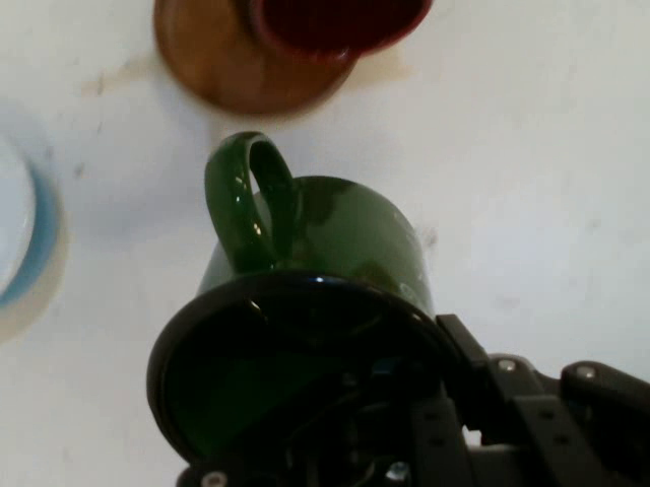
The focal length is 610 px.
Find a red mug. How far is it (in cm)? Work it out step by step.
Position in the image: (341, 22)
Edges: (256, 31), (410, 31)
Apparent size = 410 - 256 = 154 px
Real size ≈ 9.3 cm
Distance = focal length * real size / apparent size = 610 * 9.3 / 154 = 36.8 cm
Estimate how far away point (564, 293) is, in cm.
37.6
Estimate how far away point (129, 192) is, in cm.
43.3
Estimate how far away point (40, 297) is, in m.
0.43
